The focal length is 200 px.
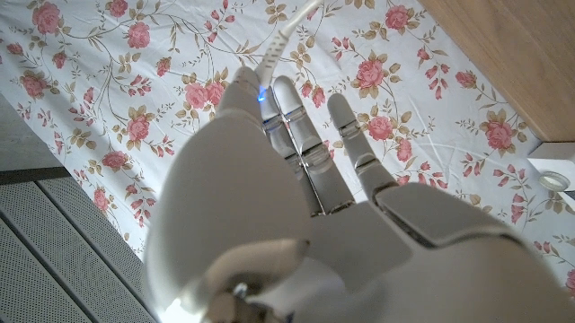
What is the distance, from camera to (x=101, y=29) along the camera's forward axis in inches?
20.01

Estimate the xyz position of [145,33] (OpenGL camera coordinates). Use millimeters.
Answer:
(-337, 301, -492)

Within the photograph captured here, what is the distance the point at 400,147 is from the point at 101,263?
150.3 cm

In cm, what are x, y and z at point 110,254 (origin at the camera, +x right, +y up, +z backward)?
(-99.5, -46.5, -115.0)

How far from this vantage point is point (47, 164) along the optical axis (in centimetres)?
118.7

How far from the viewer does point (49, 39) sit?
52.7 centimetres

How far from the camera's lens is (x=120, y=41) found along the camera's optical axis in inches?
19.73

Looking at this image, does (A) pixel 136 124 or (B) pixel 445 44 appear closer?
(B) pixel 445 44

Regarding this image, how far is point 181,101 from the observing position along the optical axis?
48.0 centimetres

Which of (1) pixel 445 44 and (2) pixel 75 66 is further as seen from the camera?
(2) pixel 75 66

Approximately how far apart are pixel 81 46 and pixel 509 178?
3.444 ft

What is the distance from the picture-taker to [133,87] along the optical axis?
495mm

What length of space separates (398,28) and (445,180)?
312 mm

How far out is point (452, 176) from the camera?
42.1 centimetres

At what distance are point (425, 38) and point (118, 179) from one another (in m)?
0.77

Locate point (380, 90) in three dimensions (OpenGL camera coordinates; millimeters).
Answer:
(208, 150, -427)

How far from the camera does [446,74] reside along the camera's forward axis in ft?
1.38

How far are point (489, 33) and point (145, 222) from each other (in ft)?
2.61

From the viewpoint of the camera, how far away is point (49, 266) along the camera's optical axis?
92.3 centimetres

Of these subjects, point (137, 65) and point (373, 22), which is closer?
point (373, 22)

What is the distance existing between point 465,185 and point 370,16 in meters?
0.39
